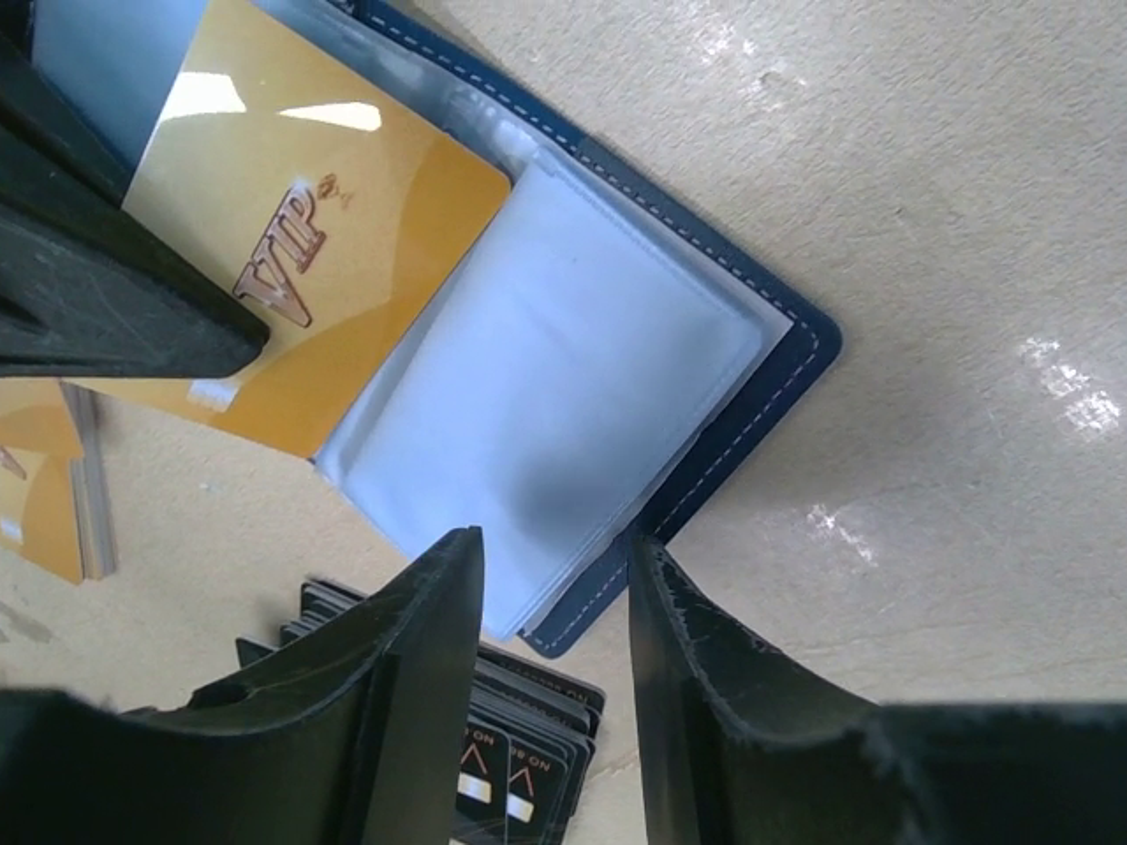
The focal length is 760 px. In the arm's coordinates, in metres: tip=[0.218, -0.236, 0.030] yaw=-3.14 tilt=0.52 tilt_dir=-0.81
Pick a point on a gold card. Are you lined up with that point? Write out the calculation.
Gold card: pixel (9, 412)
Where the gripper would land: (568, 533)
Offset right in the image ≈ -0.162 m
Offset up in the image ≈ -0.001 m
Image right, in the arm's axes = (cos(yaw), sin(yaw)) = (cos(-3.14), sin(-3.14)) = (-1.000, -0.002)
Image up, in the arm's axes = (-sin(yaw), cos(yaw)) = (0.002, -1.000)
Move = offset right × image right + offset up × image up = -0.162 × (-1.000, -0.002) + (-0.001) × (0.002, -1.000) = (0.162, 0.001) m
Target = tip + move = (0.218, -0.236) + (0.162, 0.001) = (0.380, -0.235) m
Distance to move = √(0.162² + 0.001²) = 0.162 m
Lined up (within 0.02 m)? 0.162 ≥ 0.02, so no
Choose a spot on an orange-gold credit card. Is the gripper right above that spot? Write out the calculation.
Orange-gold credit card: pixel (305, 189)
Where the gripper would land: (568, 533)
Offset right in the image ≈ -0.047 m
Offset up in the image ≈ 0.065 m
Image right, in the arm's axes = (cos(yaw), sin(yaw)) = (cos(-3.14), sin(-3.14)) = (-1.000, -0.002)
Image up, in the arm's axes = (-sin(yaw), cos(yaw)) = (0.002, -1.000)
Move = offset right × image right + offset up × image up = -0.047 × (-1.000, -0.002) + 0.065 × (0.002, -1.000) = (0.047, -0.065) m
Target = tip + move = (0.218, -0.236) + (0.047, -0.065) = (0.265, -0.301) m
Distance to move = √(0.047² + (-0.065)²) = 0.080 m
Lined up (within 0.02 m)? 0.080 ≥ 0.02, so no
